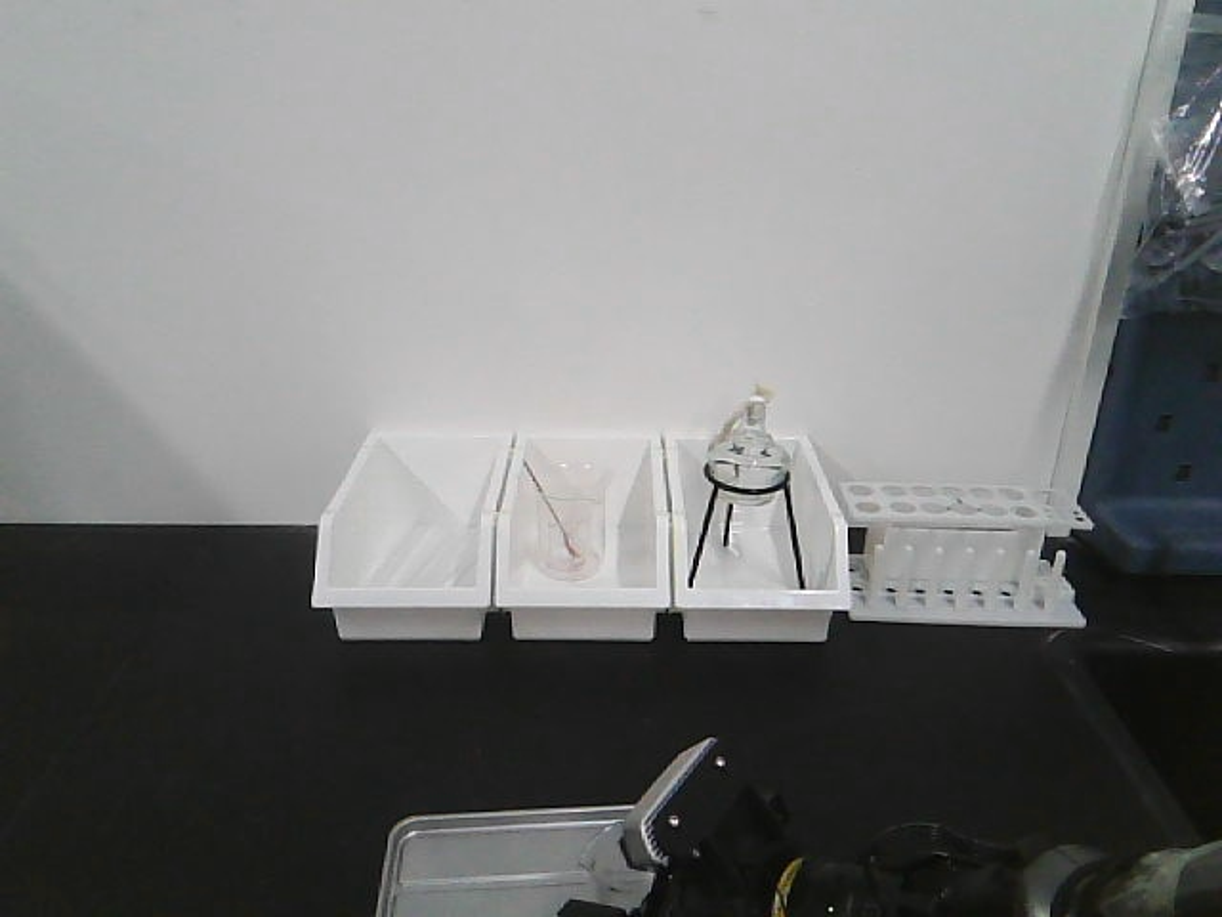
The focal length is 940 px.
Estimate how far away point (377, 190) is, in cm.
90.5
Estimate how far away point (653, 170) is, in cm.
89.2
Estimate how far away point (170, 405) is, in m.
1.008
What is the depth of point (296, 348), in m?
0.967
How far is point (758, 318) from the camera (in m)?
0.949
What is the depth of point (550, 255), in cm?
92.9
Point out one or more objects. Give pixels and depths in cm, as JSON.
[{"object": "glass beaker in bin", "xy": [569, 491], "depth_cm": 101.5}, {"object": "white test tube rack", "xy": [944, 553], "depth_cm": 93.3}, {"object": "grey pegboard drying rack", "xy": [1150, 495], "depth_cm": 99.5}]
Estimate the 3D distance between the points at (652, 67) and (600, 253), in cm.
17.5
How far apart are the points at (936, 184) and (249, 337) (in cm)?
69.9
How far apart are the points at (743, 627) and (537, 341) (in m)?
0.355
